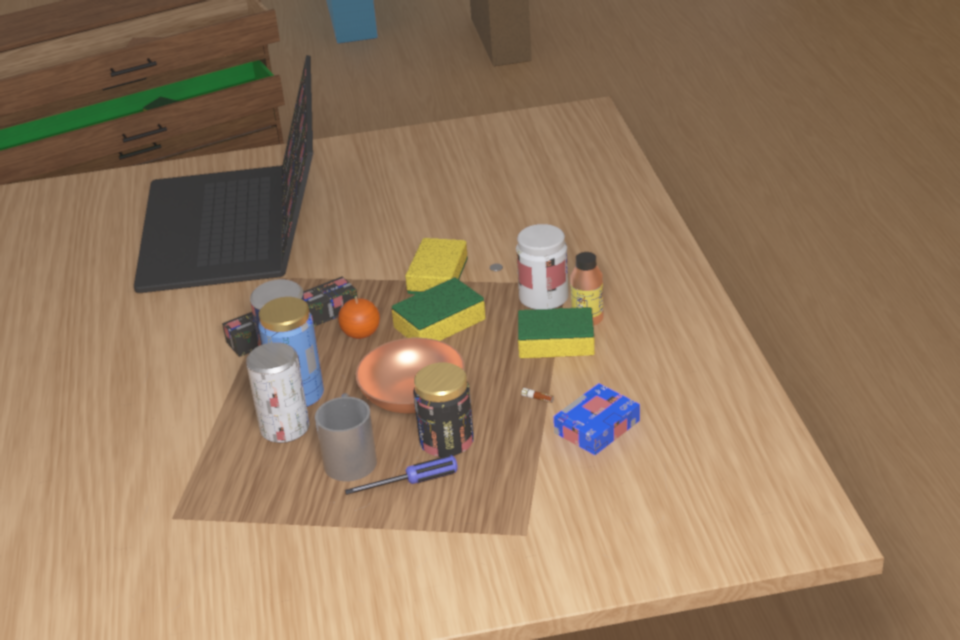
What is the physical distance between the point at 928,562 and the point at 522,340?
0.94 meters

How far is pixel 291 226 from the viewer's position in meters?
2.17

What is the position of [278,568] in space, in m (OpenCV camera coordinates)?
(-0.239, 0.295, 1.700)

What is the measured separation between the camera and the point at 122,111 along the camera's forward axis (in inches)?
142.48

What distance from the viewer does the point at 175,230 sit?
2334mm

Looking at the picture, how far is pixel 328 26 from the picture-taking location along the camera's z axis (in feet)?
14.74

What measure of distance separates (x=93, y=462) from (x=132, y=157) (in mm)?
1854

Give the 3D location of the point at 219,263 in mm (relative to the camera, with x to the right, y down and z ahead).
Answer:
(-407, -88, 2241)

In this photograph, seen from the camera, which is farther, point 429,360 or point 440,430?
point 429,360

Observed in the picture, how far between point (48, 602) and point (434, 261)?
77.5cm

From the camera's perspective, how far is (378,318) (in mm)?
2057

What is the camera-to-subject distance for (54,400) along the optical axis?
2000 mm

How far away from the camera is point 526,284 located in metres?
2.08

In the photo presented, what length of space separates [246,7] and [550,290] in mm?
1823

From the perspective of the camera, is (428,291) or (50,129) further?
(50,129)

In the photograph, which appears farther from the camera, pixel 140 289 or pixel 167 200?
pixel 167 200

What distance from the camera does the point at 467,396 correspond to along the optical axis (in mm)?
1808
